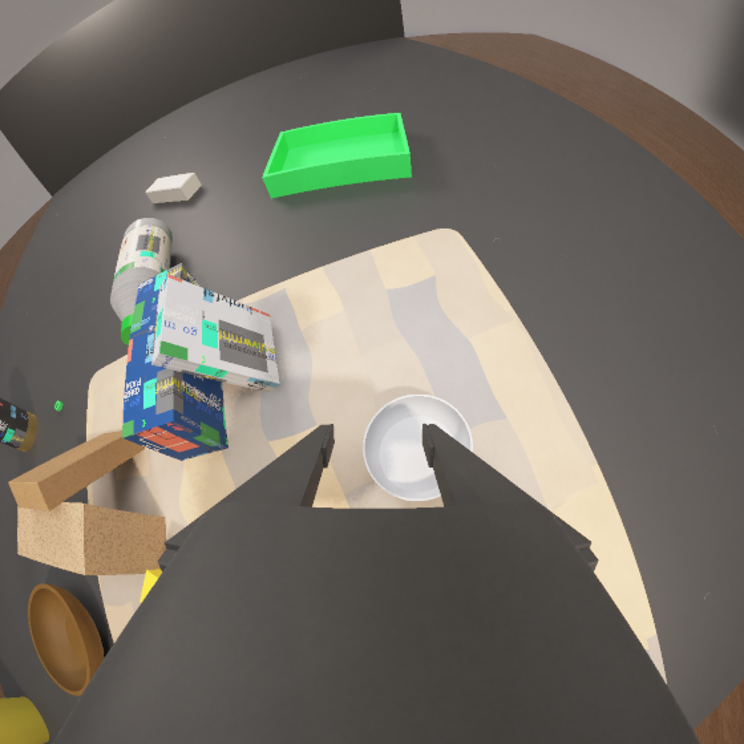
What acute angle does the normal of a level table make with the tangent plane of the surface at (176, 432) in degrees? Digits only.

0

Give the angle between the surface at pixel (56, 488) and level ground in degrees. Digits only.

90

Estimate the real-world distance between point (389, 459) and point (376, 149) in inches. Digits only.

14.1

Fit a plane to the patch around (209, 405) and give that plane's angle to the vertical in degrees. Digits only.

0

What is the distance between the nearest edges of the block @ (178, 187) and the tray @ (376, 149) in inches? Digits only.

4.8

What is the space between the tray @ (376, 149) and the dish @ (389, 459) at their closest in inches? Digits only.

10.1

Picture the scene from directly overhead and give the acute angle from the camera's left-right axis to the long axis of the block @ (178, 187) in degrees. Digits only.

19

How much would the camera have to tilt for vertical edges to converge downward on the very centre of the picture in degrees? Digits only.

26

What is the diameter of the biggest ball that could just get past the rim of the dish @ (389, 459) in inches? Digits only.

2.3

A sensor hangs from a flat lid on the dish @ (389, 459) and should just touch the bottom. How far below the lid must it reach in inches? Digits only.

0.8

